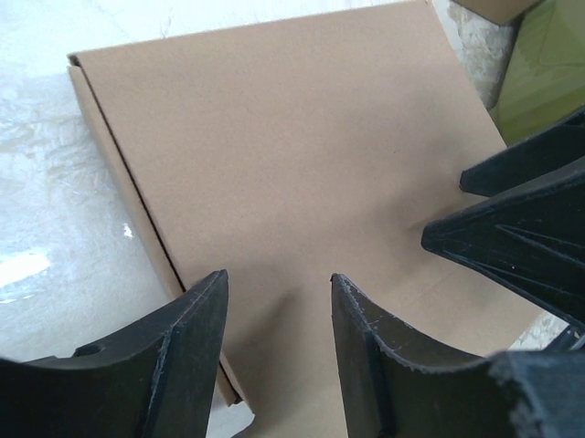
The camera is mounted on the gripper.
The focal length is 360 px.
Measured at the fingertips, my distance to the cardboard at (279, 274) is 0.02 meters.
